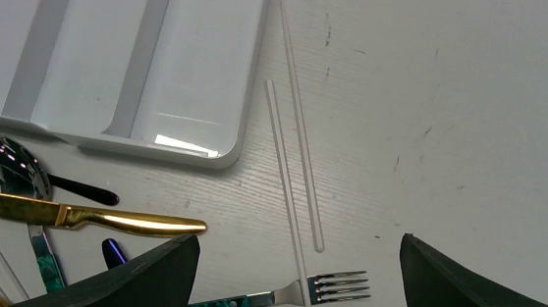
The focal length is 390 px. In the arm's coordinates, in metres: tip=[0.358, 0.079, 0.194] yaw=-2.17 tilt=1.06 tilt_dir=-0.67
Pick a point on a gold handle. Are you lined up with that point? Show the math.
Gold handle: pixel (73, 216)
Where the gripper would land if it went straight down: (282, 257)
Offset right in the picture ≈ -0.169 m
Offset up in the picture ≈ 0.031 m
Picture right, in the arm's axes = (cos(yaw), sin(yaw)) = (cos(-2.17), sin(-2.17)) = (-0.564, -0.826)
Picture up, in the arm's axes = (-sin(yaw), cos(yaw)) = (0.826, -0.564)
Move = offset right × picture right + offset up × picture up = -0.169 × (-0.564, -0.826) + 0.031 × (0.826, -0.564) = (0.121, 0.122) m
Target = tip + move = (0.358, 0.079) + (0.121, 0.122) = (0.479, 0.201) m
Length of the move = √(0.121² + 0.122²) = 0.172 m
Lined up (within 0.02 m)? 0.172 ≥ 0.02, so no
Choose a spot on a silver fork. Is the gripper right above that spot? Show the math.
Silver fork: pixel (332, 284)
Where the gripper would land if it went straight down: (282, 257)
Offset right in the picture ≈ 0.042 m
Offset up in the picture ≈ -0.022 m
Picture right, in the arm's axes = (cos(yaw), sin(yaw)) = (cos(-2.17), sin(-2.17)) = (-0.564, -0.826)
Picture up, in the arm's axes = (-sin(yaw), cos(yaw)) = (0.826, -0.564)
Move = offset right × picture right + offset up × picture up = 0.042 × (-0.564, -0.826) + (-0.022) × (0.826, -0.564) = (-0.042, -0.022) m
Target = tip + move = (0.358, 0.079) + (-0.042, -0.022) = (0.316, 0.057) m
Length of the move = √((-0.042)² + (-0.022)²) = 0.047 m
Lined up (within 0.02 m)? 0.047 ≥ 0.02, so no
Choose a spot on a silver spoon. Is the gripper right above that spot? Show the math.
Silver spoon: pixel (23, 178)
Where the gripper would land if it went straight down: (282, 257)
Offset right in the picture ≈ -0.203 m
Offset up in the picture ≈ 0.058 m
Picture right, in the arm's axes = (cos(yaw), sin(yaw)) = (cos(-2.17), sin(-2.17)) = (-0.564, -0.826)
Picture up, in the arm's axes = (-sin(yaw), cos(yaw)) = (0.826, -0.564)
Move = offset right × picture right + offset up × picture up = -0.203 × (-0.564, -0.826) + 0.058 × (0.826, -0.564) = (0.162, 0.135) m
Target = tip + move = (0.358, 0.079) + (0.162, 0.135) = (0.520, 0.214) m
Length of the move = √(0.162² + 0.135²) = 0.211 m
Lined up (within 0.02 m)? 0.211 ≥ 0.02, so no
